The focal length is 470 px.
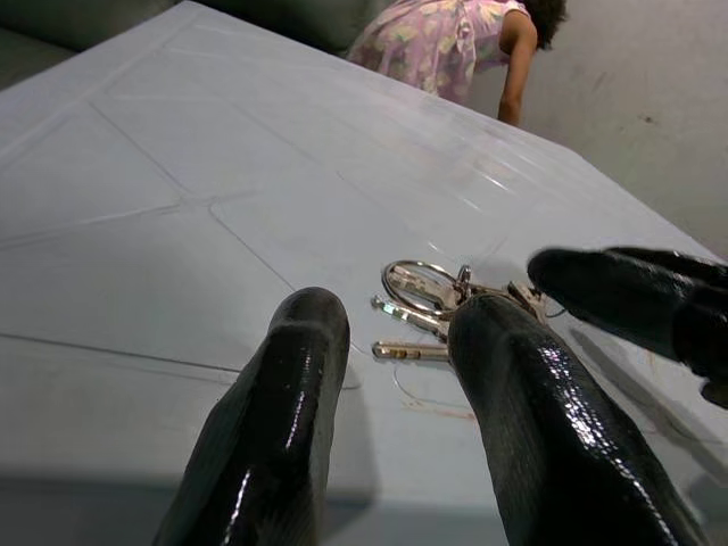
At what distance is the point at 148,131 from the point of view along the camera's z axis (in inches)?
9.62

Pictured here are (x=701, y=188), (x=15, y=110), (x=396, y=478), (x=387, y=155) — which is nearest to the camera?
(x=396, y=478)

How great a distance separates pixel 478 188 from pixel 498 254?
0.444ft

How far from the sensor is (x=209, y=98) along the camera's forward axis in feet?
1.087

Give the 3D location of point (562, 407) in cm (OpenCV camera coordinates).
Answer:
(2.7, 1.9, 6.4)

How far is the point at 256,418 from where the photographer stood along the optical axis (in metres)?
0.062

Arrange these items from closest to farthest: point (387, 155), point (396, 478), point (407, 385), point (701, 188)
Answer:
point (396, 478) → point (407, 385) → point (387, 155) → point (701, 188)

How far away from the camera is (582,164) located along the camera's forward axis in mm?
846

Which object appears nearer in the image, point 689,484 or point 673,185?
point 689,484

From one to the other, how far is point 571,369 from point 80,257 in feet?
0.469

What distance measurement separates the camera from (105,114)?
242 millimetres

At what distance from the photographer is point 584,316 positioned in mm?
221

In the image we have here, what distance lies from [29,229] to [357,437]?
12.2 cm

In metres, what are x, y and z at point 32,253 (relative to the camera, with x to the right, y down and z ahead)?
(-0.100, -0.006, 0.137)

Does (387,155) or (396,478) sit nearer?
(396,478)

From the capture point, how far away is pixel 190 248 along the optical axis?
0.560 ft

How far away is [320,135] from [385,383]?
0.255 m

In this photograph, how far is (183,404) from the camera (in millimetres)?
114

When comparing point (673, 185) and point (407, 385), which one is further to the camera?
point (673, 185)

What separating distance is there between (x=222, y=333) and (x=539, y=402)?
10.1cm

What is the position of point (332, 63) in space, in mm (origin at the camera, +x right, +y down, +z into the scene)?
(-59, -338, 744)

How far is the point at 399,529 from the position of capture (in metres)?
0.111

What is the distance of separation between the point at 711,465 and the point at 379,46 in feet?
2.947
